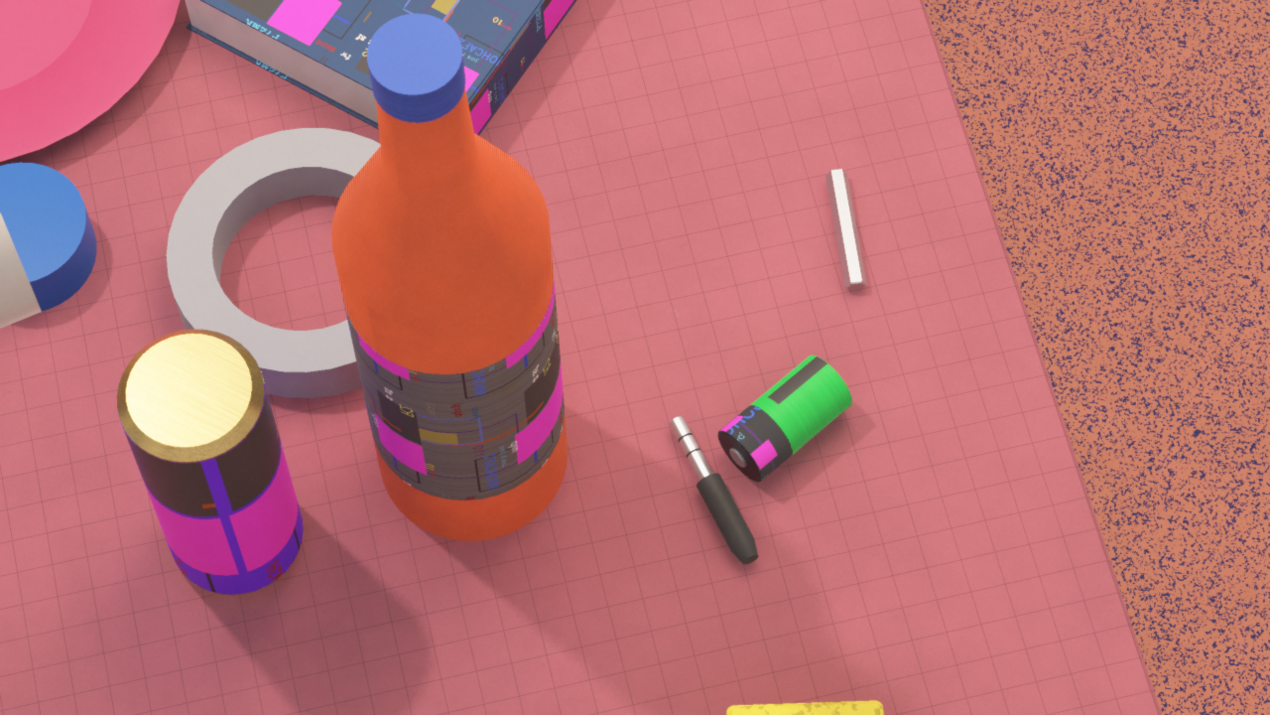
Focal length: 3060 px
Of the two, the bottle near (450, 300) and the battery near (785, 418), which one is farther back?
[A] the battery
[B] the bottle
[A] the battery
Camera distance of point (42, 52)?
[A] 51.7 inches
[B] 35.7 inches
[C] 24.7 inches
[A] 51.7 inches
Find the real distance, not the image one, between point (206, 353) and point (668, 34).
[A] 12.0 inches
[B] 21.2 inches
[A] 12.0 inches
i need the depth for the can near (211, 460)
[A] 42.9 inches
[B] 21.6 inches
[A] 42.9 inches
Quick one: depth of point (209, 187)?
[A] 49.6 inches
[B] 75.0 inches
[A] 49.6 inches
What depth would a depth sensor at the camera report for point (429, 696)?
[A] 95.6 inches
[B] 22.7 inches
[C] 46.6 inches
[D] 195.9 inches
[C] 46.6 inches
